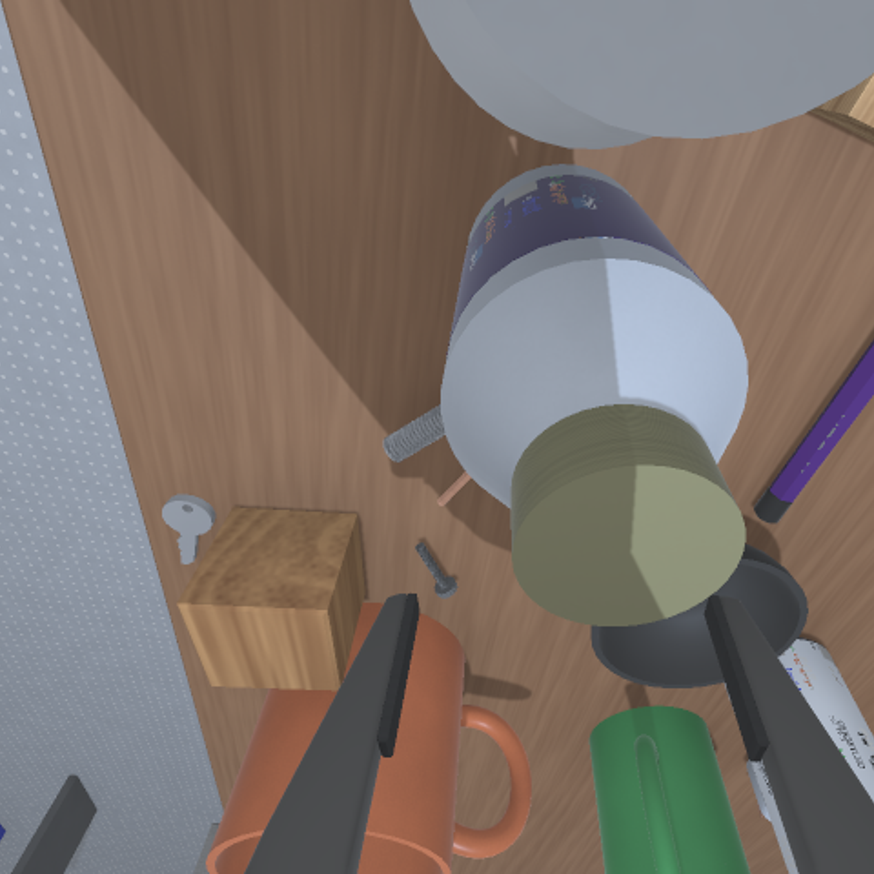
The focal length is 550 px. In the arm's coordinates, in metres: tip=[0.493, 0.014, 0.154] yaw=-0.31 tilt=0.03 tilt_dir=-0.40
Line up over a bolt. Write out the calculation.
Bolt: at (443, 581)
Going straight down, the gripper lands at: (542, 413)
Error right in the image: about -0.041 m
Error up in the image: about -0.080 m
Image right, in the arm's axes = (cos(yaw), sin(yaw)) = (cos(-0.31), sin(-0.31)) = (0.952, -0.305)
Image up, in the arm's axes = (-sin(yaw), cos(yaw)) = (0.305, 0.952)
Move = error right * image right + error up * image up = -0.041 * (0.952, -0.305) + (-0.080) * (0.305, 0.952) = (-0.063, -0.064) m
Goal = tip + move = (0.493, 0.014) + (-0.063, -0.064) = (0.430, -0.050) m
Length of the move = sqrt((-0.063)^2 + (-0.064)^2) = 0.090 m
Already lined up (within 0.02 m)? 0.090 >= 0.02, so no
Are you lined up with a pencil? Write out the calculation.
Pencil: at (873, 368)
Going straight down, the gripper lands at: (542, 413)
Error right in the image: about 0.105 m
Error up in the image: about 0.021 m
Image right, in the arm's axes = (cos(yaw), sin(yaw)) = (cos(-0.31), sin(-0.31)) = (0.952, -0.305)
Image up, in the arm's axes = (-sin(yaw), cos(yaw)) = (0.305, 0.952)
Move = error right * image right + error up * image up = 0.105 * (0.952, -0.305) + 0.021 * (0.305, 0.952) = (0.106, -0.012) m
Goal = tip + move = (0.493, 0.014) + (0.106, -0.012) = (0.599, 0.002) m
Length of the move = sqrt(0.106^2 + (-0.012)^2) = 0.107 m
Lined up (within 0.02 m)? 0.107 >= 0.02, so no
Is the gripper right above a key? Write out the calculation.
Key: at (188, 521)
Going straight down, the gripper lands at: (542, 413)
Error right in the image: about -0.138 m
Error up in the image: about -0.044 m
Image right, in the arm's axes = (cos(yaw), sin(yaw)) = (cos(-0.31), sin(-0.31)) = (0.952, -0.305)
Image up, in the arm's axes = (-sin(yaw), cos(yaw)) = (0.305, 0.952)
Move = error right * image right + error up * image up = -0.138 * (0.952, -0.305) + (-0.044) * (0.305, 0.952) = (-0.145, 0.000) m
Goal = tip + move = (0.493, 0.014) + (-0.145, 0.000) = (0.348, 0.014) m
Length of the move = sqrt((-0.145)^2 + 0.000^2) = 0.145 m
Lined up (within 0.02 m)? 0.145 >= 0.02, so no
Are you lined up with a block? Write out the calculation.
Block: at (277, 599)
Going straight down, the gripper lands at: (542, 413)
Error right in the image: about -0.089 m
Error up in the image: about -0.042 m
Image right, in the arm's axes = (cos(yaw), sin(yaw)) = (cos(-0.31), sin(-0.31)) = (0.952, -0.305)
Image up, in the arm's axes = (-sin(yaw), cos(yaw)) = (0.305, 0.952)
Move = error right * image right + error up * image up = -0.089 * (0.952, -0.305) + (-0.042) * (0.305, 0.952) = (-0.098, -0.013) m
Goal = tip + move = (0.493, 0.014) + (-0.098, -0.013) = (0.395, 0.001) m
Length of the move = sqrt((-0.098)^2 + (-0.013)^2) = 0.099 m
Lined up (within 0.02 m)? 0.099 >= 0.02, so no
